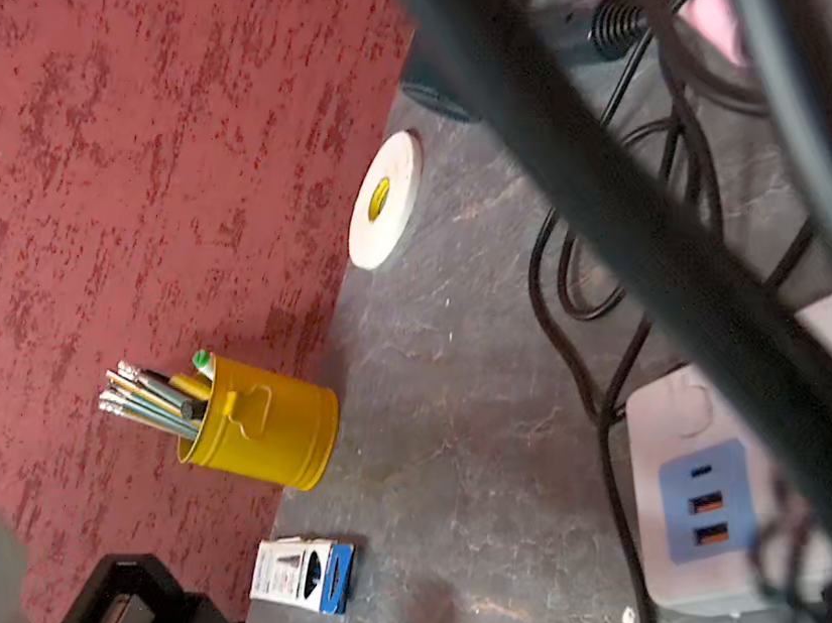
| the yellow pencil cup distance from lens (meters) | 0.576 |
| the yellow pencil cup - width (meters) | 0.112 |
